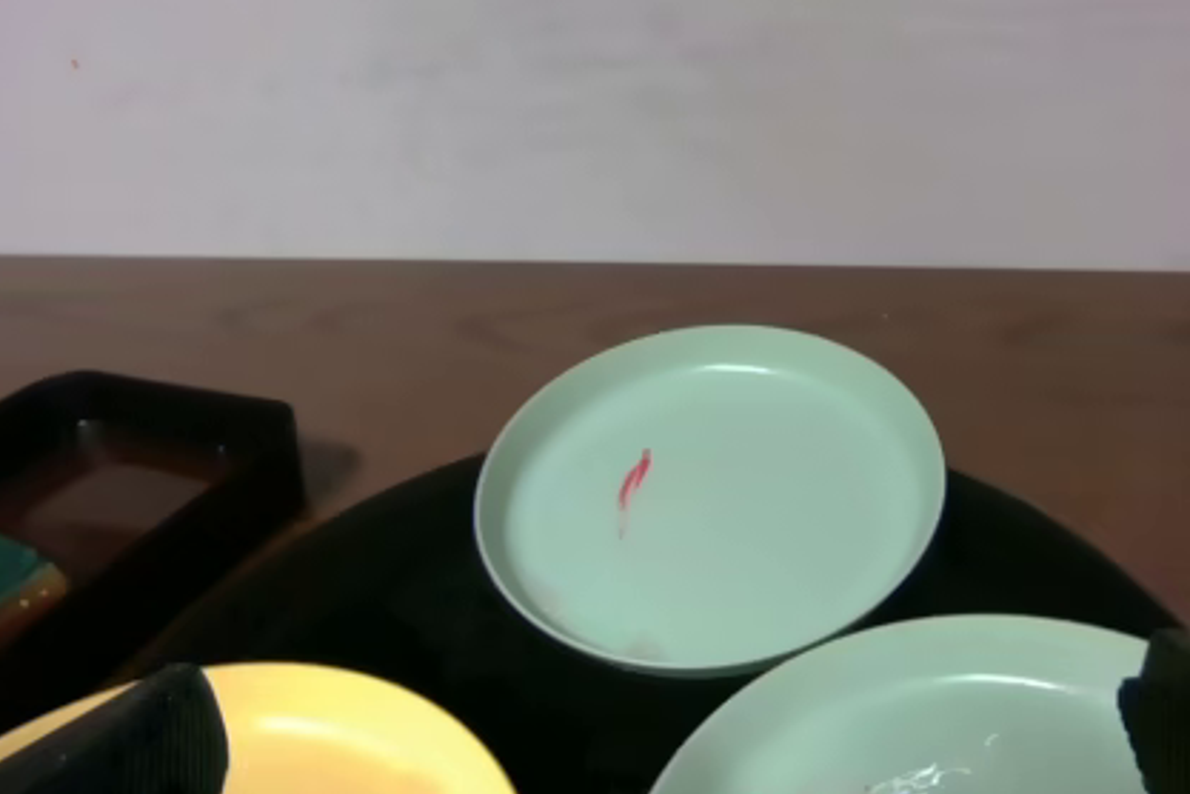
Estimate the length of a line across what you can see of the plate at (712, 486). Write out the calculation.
True size ≈ 18.3 cm
Edge pixels: (491, 572), (932, 424)
Apparent size = √((932 - 491)² + (572 - 424)²) = 465 px
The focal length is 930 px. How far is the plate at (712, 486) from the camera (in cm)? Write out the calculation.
Distance = focal length · true size / apparent size = 930 · 18.3 / 465 = 36.6 cm
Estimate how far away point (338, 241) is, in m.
0.715
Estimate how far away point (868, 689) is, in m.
0.288
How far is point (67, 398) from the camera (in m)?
0.492
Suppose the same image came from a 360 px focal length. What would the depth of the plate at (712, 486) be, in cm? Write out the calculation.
Distance = focal length · true size / apparent size = 360 · 18.3 / 465 = 14.2 cm
